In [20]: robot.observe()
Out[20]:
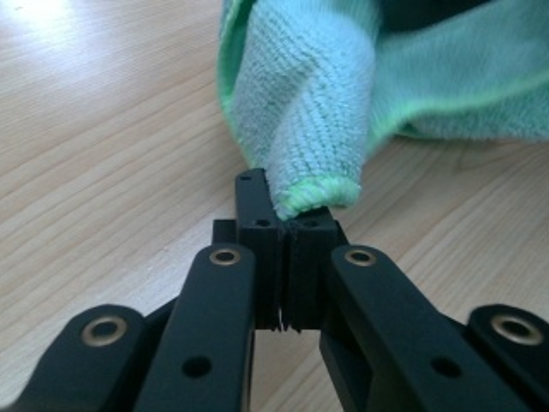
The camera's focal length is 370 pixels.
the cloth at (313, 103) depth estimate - 10.4 centimetres
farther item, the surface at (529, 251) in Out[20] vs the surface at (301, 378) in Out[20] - the surface at (529, 251) in Out[20]
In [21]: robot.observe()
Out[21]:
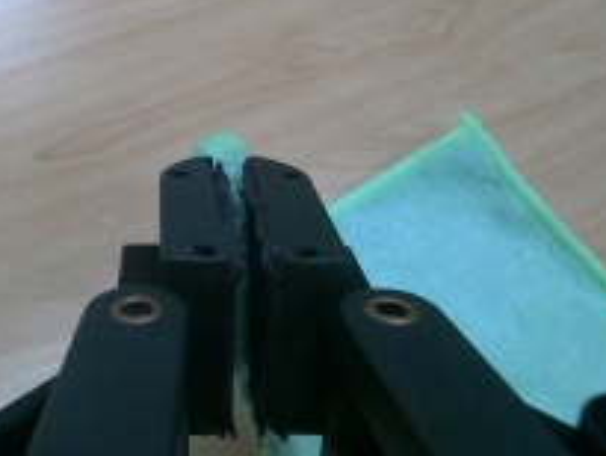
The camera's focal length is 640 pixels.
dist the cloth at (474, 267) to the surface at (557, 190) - 6.7 centimetres
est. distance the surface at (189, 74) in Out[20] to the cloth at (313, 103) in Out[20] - 12.2 centimetres
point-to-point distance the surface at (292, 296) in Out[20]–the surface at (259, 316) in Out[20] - 0.9 centimetres
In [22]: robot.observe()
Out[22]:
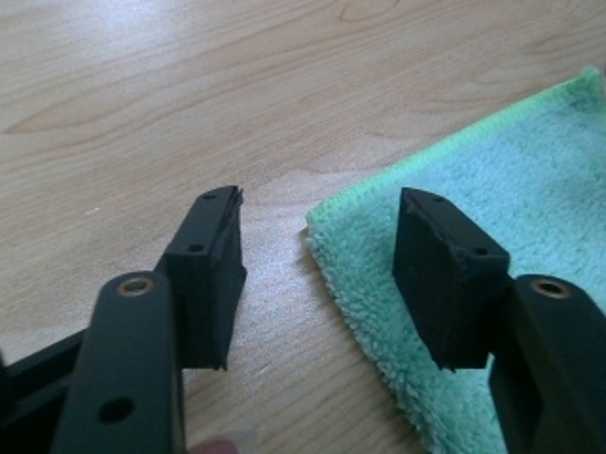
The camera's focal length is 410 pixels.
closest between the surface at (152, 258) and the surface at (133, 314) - the surface at (133, 314)
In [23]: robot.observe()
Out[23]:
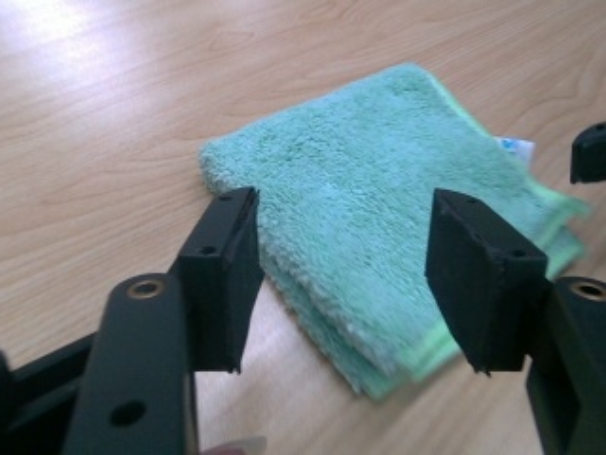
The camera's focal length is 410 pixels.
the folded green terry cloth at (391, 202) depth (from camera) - 16.8 centimetres
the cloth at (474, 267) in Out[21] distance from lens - 26.5 centimetres
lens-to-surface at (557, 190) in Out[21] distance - 30.4 centimetres
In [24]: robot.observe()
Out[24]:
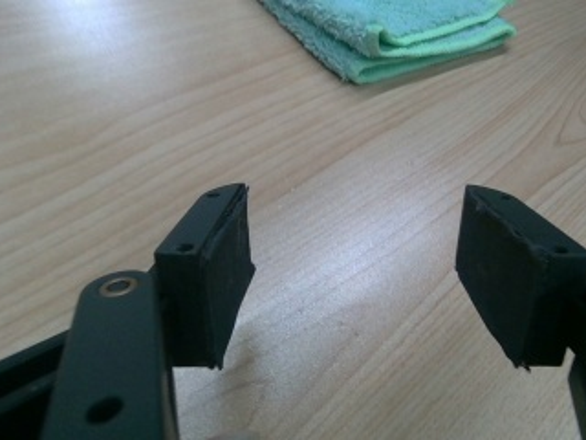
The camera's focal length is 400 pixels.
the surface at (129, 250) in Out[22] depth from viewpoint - 11.2 centimetres
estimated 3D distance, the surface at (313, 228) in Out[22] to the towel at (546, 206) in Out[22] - 7.1 centimetres
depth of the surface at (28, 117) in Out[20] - 17.5 centimetres
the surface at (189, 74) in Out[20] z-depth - 20.2 centimetres
